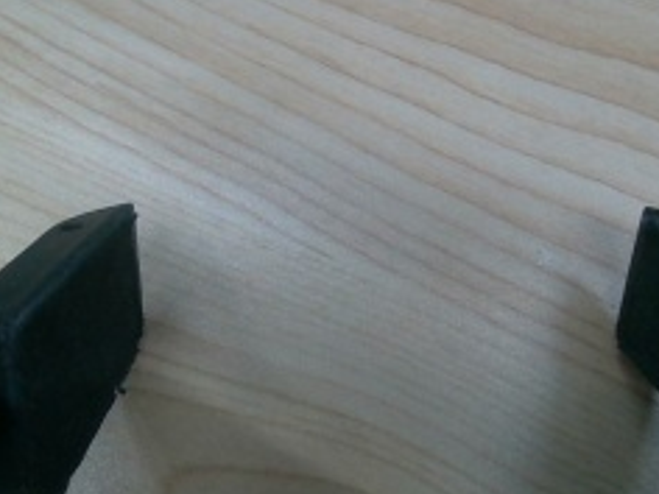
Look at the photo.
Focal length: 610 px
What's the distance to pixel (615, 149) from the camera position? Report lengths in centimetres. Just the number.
11.9
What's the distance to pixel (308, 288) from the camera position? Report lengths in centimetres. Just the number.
10.7
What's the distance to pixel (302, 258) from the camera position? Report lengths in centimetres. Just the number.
10.9
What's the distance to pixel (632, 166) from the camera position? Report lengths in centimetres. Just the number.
11.8
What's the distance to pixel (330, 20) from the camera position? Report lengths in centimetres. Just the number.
13.4
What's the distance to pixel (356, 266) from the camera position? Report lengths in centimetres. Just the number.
10.9
